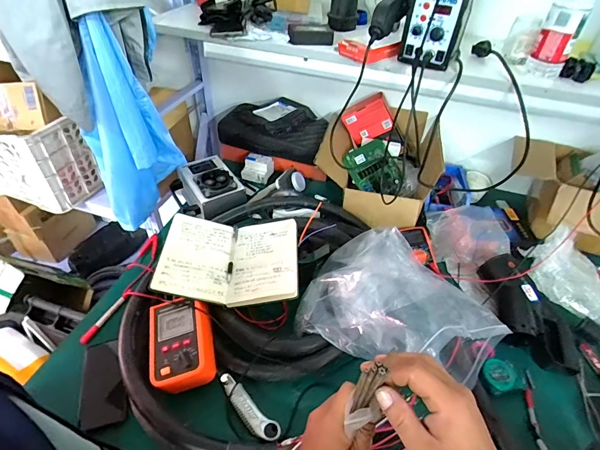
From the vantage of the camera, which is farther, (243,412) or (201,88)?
(201,88)

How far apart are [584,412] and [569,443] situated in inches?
3.10

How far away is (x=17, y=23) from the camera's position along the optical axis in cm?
61.6

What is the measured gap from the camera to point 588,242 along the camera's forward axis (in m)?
0.892

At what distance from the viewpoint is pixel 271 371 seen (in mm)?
671

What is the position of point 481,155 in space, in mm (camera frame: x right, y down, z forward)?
(523, -201, 1054)

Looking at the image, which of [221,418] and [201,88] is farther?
[201,88]

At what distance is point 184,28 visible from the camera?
861mm

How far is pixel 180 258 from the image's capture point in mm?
741

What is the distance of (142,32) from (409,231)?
752mm

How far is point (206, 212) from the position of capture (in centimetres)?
90.4

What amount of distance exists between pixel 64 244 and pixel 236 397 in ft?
6.165

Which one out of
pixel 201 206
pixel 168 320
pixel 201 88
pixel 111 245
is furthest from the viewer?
pixel 111 245

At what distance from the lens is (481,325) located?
644 mm

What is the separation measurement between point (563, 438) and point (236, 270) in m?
0.676

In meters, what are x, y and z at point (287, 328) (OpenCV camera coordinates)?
(-0.027, 0.229, 0.808)

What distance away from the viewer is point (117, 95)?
0.730 metres

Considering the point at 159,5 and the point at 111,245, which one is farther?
the point at 111,245

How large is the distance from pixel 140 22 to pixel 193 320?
580 millimetres

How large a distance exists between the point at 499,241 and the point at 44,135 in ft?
4.050

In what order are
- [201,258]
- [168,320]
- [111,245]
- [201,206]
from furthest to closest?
[111,245] > [201,206] > [201,258] > [168,320]

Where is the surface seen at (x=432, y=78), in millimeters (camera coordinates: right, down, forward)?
(268, -296, 737)

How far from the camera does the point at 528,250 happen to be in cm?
76.8
